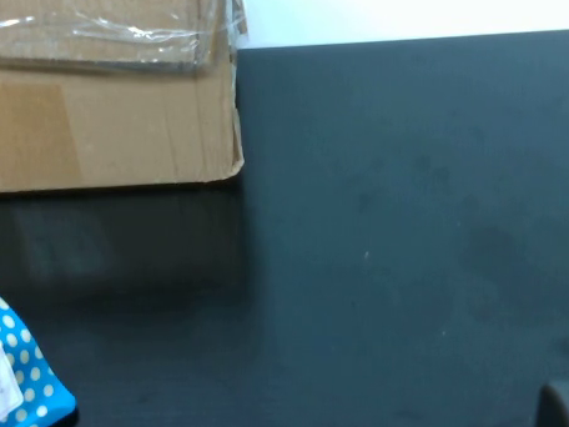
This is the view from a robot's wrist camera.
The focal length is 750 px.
Question: Please give distance of pixel (x=312, y=425) from pixel (x=149, y=186).
A. 14 cm
B. 22 cm
Answer: B

Question: checking depth order, pixel (x=149, y=186) or pixel (x=115, y=382) nearer the camera?
A. pixel (x=115, y=382)
B. pixel (x=149, y=186)
Answer: A

Question: Is pixel (x=280, y=157) less than 100 cm from the camera?
A. No
B. Yes
Answer: B

Question: depth of pixel (x=192, y=131)
A. 97 cm
B. 49 cm
Answer: B

Question: What's the camera depth reading for pixel (x=85, y=187)?
A. 32 cm
B. 19 cm
C. 52 cm
Answer: C

Question: For pixel (x=312, y=425) and pixel (x=518, y=166), which is farther from the camera?
A. pixel (x=312, y=425)
B. pixel (x=518, y=166)
Answer: B

Question: Distance between pixel (x=518, y=166) and pixel (x=280, y=157) please
A. 4 cm
B. 17 cm
C. 34 cm
D. 8 cm
Answer: B

